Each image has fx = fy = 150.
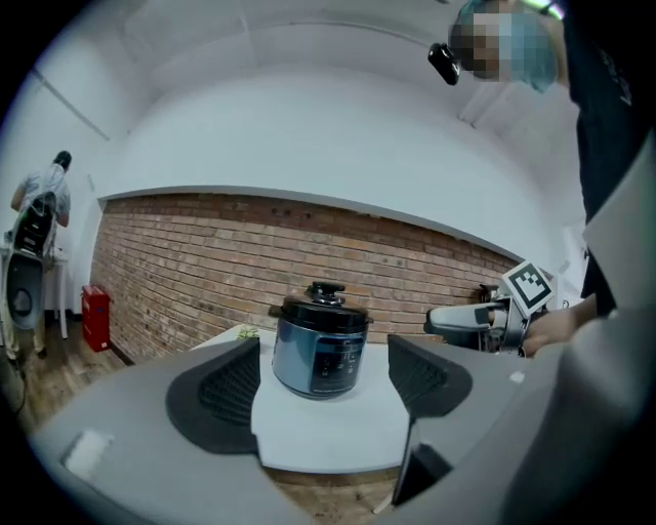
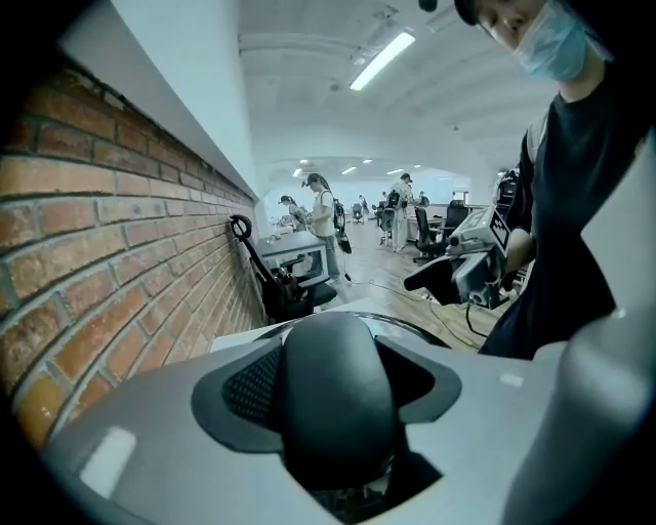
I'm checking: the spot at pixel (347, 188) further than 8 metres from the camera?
Nope.
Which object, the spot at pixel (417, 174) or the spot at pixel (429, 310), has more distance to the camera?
The spot at pixel (417, 174).
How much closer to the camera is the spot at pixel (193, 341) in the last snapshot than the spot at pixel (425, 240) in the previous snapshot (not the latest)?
0.508 metres.
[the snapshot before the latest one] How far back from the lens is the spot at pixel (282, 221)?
Around 0.796 metres.
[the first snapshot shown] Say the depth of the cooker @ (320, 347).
Around 0.289 metres.
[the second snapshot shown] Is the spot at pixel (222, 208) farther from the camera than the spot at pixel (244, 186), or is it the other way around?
The spot at pixel (244, 186).
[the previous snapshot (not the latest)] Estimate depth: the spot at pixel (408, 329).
Around 0.760 metres.
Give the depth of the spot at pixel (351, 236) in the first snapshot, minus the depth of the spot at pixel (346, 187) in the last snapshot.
-3.812 metres.
